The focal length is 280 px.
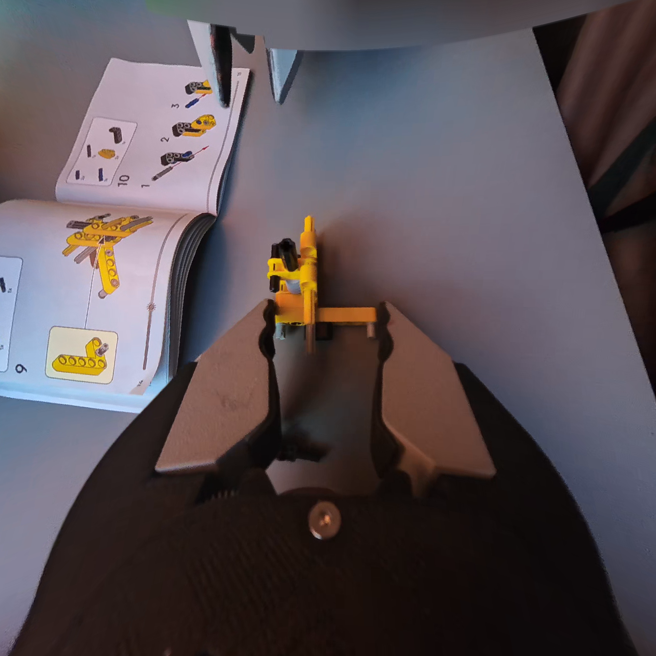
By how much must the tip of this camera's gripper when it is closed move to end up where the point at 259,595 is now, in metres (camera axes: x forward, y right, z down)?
(-0.111, -0.010, 0.055)

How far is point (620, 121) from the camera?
6.72 inches

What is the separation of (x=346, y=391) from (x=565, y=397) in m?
0.113

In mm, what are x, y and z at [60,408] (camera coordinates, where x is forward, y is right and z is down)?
(144, -140, 42)

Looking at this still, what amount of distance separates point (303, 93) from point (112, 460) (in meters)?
0.236

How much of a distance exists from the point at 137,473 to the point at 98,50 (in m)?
0.306

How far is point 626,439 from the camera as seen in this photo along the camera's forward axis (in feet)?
0.450

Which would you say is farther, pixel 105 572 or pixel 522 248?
pixel 522 248

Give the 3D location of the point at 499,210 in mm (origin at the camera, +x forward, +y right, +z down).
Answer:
(169, 105, -72)

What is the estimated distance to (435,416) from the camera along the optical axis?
0.074 metres

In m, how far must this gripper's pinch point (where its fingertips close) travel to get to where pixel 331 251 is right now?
0.033

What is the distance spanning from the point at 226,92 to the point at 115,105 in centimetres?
12.0

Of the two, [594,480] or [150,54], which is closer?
[594,480]

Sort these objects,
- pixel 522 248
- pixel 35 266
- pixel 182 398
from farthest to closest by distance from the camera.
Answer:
1. pixel 522 248
2. pixel 35 266
3. pixel 182 398

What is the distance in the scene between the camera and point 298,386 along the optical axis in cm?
14.6

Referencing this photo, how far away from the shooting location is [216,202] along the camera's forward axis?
0.167 m

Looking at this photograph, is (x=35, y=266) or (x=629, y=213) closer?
(x=35, y=266)

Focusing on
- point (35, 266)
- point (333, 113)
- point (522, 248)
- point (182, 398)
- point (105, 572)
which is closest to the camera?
point (105, 572)

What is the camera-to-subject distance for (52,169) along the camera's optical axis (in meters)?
0.179

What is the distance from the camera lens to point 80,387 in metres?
0.126

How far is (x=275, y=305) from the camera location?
0.465ft

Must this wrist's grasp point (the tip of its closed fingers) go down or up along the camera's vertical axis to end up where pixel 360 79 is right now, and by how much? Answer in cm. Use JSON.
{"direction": "up", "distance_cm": 16.2}

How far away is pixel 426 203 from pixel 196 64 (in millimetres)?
196

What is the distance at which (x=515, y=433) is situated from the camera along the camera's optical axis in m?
0.070

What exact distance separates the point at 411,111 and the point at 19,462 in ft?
1.002

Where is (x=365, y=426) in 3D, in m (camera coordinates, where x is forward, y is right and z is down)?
(0.141, 0.019, 0.050)

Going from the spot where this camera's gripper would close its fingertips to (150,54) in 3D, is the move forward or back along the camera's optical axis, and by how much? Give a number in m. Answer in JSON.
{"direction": "forward", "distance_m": 0.050}
